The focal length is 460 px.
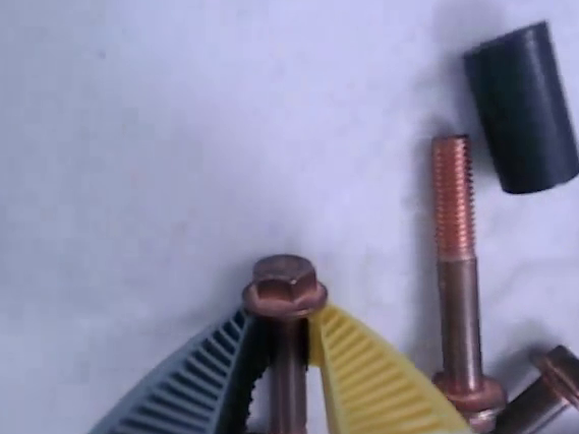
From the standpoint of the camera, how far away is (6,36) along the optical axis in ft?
0.35

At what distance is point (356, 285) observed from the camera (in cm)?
12.4

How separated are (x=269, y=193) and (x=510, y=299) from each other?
0.07 m

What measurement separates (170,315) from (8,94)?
0.07m

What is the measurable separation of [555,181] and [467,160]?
0.02 metres

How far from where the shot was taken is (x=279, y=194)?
0.385 feet

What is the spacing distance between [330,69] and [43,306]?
9.5 centimetres

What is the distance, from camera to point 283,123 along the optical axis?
11.3 cm

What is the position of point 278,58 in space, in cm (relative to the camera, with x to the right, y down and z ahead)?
(-0.3, -3.8, 11.0)

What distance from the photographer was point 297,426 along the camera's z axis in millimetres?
122

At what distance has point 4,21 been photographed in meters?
0.11

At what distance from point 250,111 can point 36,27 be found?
52 mm

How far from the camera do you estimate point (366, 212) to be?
11.9 centimetres

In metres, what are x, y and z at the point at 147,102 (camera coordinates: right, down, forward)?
(-0.034, -0.027, 0.111)

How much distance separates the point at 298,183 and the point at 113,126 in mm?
47

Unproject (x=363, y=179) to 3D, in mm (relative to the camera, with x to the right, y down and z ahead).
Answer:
(19, -10, 117)

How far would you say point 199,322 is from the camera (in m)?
0.12

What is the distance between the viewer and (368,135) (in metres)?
0.12
